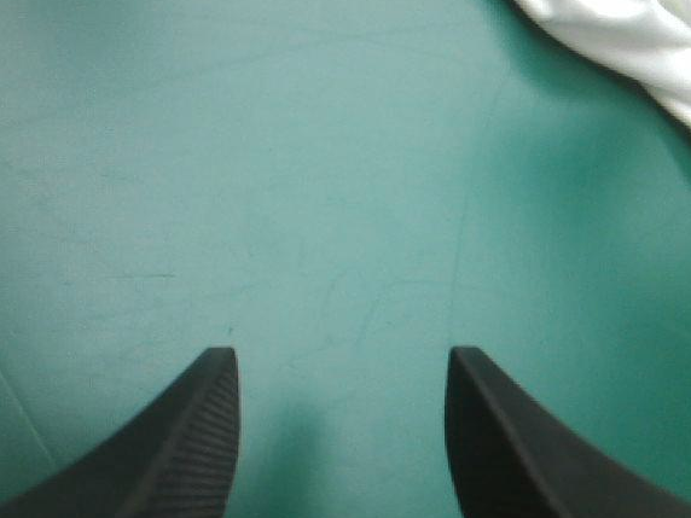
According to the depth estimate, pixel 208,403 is 10 cm from the camera.
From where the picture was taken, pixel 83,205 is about 17 cm away.
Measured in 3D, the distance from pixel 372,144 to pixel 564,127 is 8 cm.
